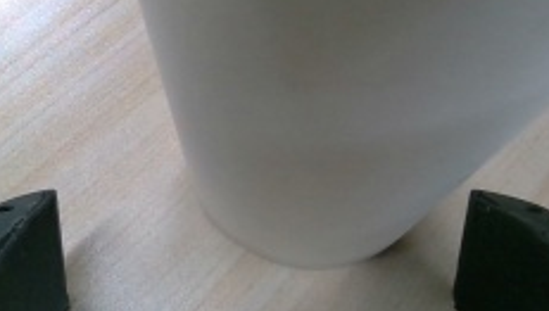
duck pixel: can't see any duck
the surface at (62, 283) observed depth: 3.6 inches
